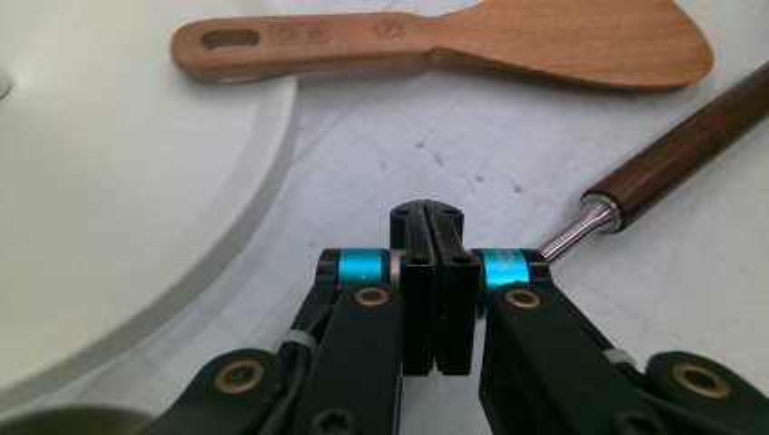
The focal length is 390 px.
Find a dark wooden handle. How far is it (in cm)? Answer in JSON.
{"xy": [642, 182], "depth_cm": 13.0}
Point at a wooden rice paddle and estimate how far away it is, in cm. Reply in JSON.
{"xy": [601, 42], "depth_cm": 16.6}
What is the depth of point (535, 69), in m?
0.154
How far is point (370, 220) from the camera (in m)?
0.132
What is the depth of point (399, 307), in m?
0.061
